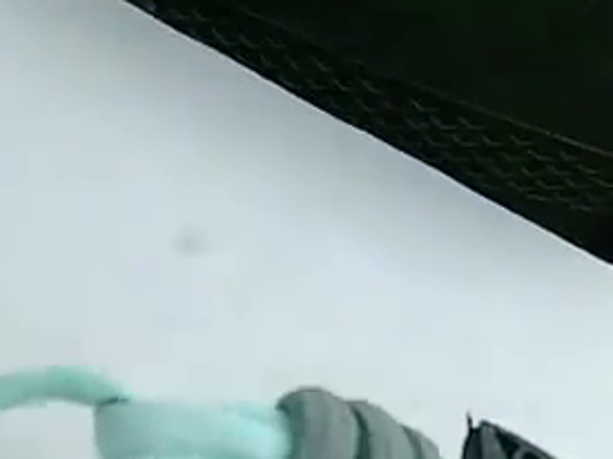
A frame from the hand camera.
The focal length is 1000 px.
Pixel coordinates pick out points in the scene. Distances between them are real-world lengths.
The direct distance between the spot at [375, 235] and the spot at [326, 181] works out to 3.4 cm.
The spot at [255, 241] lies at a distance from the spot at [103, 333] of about 7.6 cm.
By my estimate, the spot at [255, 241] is 41.9 cm from the camera.
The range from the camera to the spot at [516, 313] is 43.2 cm.
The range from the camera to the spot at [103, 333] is 37.4 cm.
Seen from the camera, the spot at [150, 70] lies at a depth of 46.6 cm.
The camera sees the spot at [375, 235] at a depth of 43.9 cm.
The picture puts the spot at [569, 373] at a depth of 41.8 cm.
